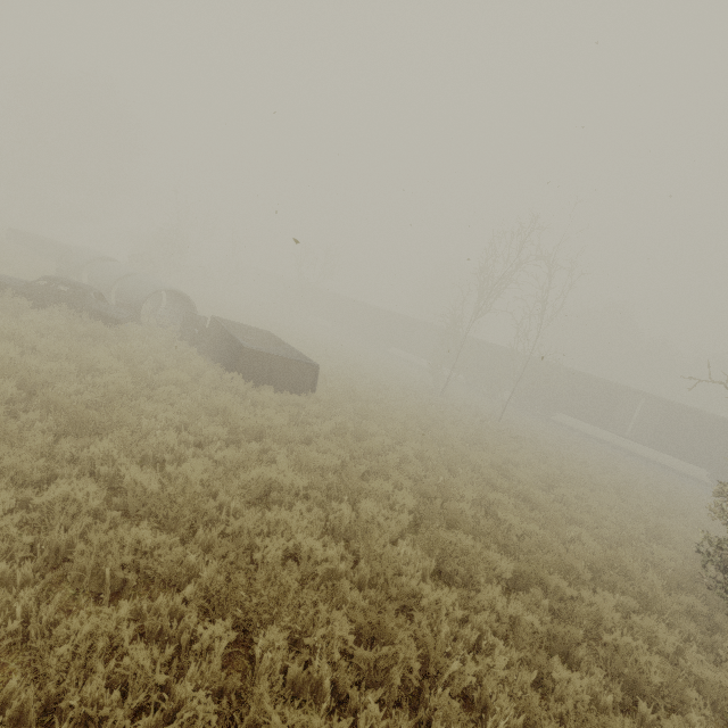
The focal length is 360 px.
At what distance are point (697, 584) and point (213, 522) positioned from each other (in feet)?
37.1

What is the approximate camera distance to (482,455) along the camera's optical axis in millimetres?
12719

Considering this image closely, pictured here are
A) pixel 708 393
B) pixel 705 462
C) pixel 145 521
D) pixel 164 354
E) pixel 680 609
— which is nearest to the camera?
pixel 145 521

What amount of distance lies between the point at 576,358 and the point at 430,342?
20697 mm

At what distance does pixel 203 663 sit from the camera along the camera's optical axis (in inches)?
122

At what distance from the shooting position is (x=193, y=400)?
9258 mm

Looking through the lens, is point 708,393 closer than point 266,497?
No

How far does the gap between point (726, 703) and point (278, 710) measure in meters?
6.50

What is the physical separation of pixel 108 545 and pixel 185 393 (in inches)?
246

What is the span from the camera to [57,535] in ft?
13.2

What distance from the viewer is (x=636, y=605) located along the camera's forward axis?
22.0 feet

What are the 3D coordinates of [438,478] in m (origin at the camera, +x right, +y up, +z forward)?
(2.05, -3.14, 10.00)

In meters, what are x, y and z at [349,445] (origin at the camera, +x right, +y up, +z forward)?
(-0.36, -2.07, 9.27)

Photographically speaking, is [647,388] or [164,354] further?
[647,388]

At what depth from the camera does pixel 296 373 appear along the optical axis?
13055 mm

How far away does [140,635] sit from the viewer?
3.56 m

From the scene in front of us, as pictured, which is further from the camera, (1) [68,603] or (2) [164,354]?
(2) [164,354]

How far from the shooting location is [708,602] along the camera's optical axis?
26.2ft

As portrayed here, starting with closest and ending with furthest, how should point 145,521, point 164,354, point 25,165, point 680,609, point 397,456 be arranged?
point 145,521 → point 680,609 → point 397,456 → point 164,354 → point 25,165

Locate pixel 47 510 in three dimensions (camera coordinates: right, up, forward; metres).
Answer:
(-3.72, -1.71, 4.27)

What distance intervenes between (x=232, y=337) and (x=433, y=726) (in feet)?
38.3
